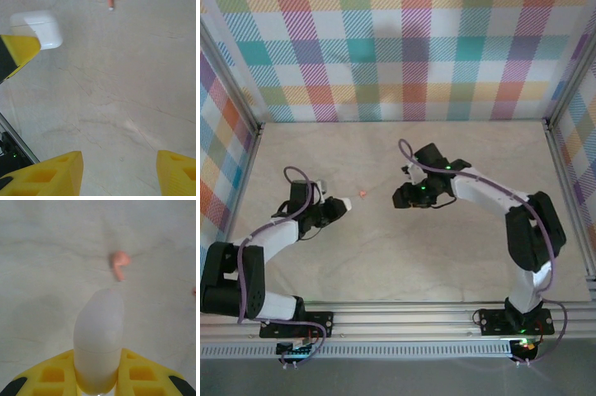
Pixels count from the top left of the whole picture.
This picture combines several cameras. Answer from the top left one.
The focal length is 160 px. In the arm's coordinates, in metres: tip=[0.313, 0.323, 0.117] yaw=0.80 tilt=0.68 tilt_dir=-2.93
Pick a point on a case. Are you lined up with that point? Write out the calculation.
Case: pixel (36, 28)
Spot straight below the gripper: (170, 121)
Error right in the image ≈ -0.138 m
Error up in the image ≈ 0.109 m
Image right, in the arm's axes = (cos(yaw), sin(yaw)) = (cos(0.80), sin(0.80)) = (0.697, 0.717)
Image up, in the arm's axes = (-sin(yaw), cos(yaw)) = (-0.717, 0.697)
Move = error right · image right + error up · image up = -0.138 · (0.697, 0.717) + 0.109 · (-0.717, 0.697) = (-0.174, -0.023) m
Goal = tip + move = (0.313, 0.323) + (-0.174, -0.023) = (0.139, 0.300) m
Length of the move = √((-0.174)² + (-0.023)²) = 0.176 m
Lined up (within 0.02 m)? 0.176 ≥ 0.02, so no
